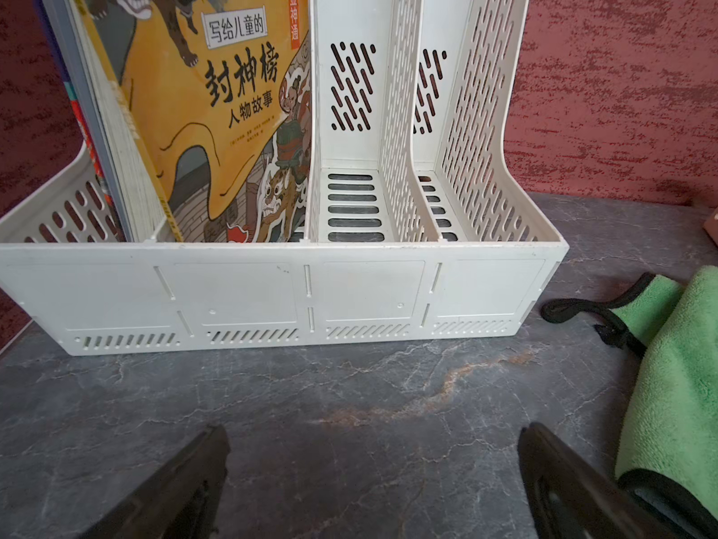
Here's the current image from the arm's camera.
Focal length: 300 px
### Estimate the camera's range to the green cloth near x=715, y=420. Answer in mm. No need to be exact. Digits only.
203

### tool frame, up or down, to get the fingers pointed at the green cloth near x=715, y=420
down

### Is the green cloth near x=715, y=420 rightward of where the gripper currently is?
Yes.

